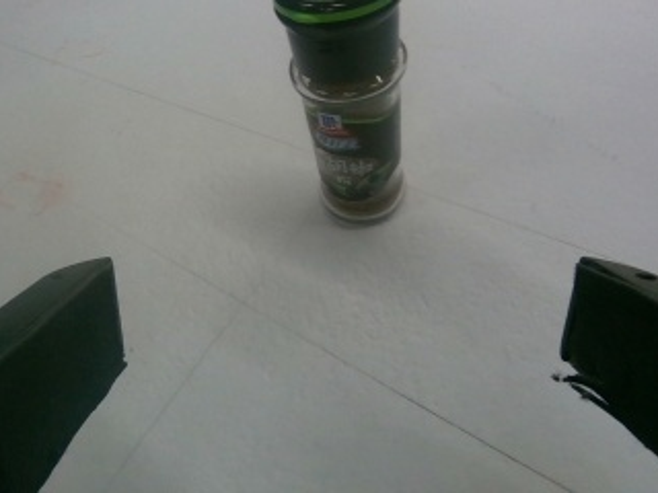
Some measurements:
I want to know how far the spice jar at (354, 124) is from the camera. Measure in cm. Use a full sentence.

From where the picture was taken, the spice jar at (354, 124) is about 16.3 cm away.

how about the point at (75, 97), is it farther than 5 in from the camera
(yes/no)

Yes.

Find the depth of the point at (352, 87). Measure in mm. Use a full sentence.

The distance from the camera to the point at (352, 87) is 150 mm.

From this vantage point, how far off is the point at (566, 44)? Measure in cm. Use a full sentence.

The point at (566, 44) appears at a camera distance of 26.9 cm.

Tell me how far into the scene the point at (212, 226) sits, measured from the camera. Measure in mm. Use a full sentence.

The distance from the camera to the point at (212, 226) is 231 mm.

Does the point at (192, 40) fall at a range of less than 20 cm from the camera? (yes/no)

No.

